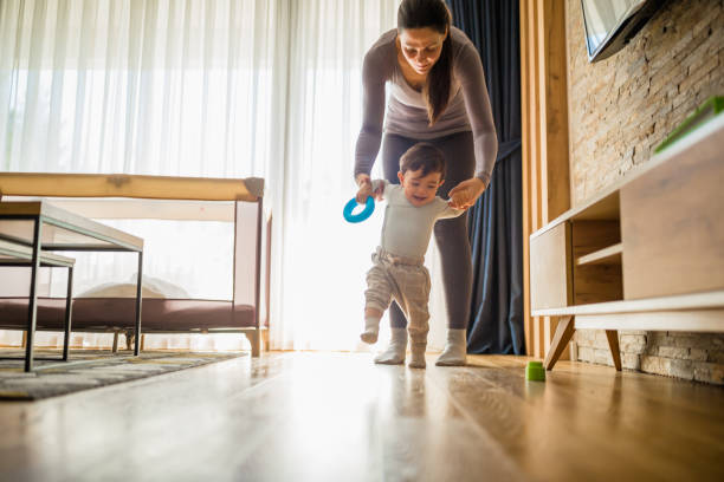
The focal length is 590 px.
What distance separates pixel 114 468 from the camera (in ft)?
1.75

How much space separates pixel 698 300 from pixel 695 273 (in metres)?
0.06

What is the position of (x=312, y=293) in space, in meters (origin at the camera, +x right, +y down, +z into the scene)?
(-0.30, 0.32, 3.60)

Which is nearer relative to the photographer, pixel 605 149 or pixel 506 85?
pixel 605 149

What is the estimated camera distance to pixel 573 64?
282cm

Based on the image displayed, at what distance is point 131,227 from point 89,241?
0.71m

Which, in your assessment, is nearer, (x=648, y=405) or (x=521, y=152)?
(x=648, y=405)

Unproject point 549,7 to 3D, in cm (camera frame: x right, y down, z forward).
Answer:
(95, -119, 299)

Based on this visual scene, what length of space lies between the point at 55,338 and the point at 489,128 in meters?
2.93

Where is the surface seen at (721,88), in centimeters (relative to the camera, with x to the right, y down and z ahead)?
(89, -38, 146)

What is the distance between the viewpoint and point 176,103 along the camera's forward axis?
3.85 meters

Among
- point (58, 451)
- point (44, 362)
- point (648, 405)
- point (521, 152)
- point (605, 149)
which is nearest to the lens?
point (58, 451)

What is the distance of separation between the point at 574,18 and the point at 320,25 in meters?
1.69

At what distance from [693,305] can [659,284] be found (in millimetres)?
169

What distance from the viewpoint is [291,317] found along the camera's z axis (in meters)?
3.57

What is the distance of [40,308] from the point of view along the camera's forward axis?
8.09 feet

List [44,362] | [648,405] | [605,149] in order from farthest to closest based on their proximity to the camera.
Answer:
[605,149]
[44,362]
[648,405]

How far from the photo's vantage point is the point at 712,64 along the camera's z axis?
152cm

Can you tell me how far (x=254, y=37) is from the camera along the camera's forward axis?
12.7 feet

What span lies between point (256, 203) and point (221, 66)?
161 centimetres

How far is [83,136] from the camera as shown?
384 centimetres

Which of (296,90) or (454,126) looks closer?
(454,126)

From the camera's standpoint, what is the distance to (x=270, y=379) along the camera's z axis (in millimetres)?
1474
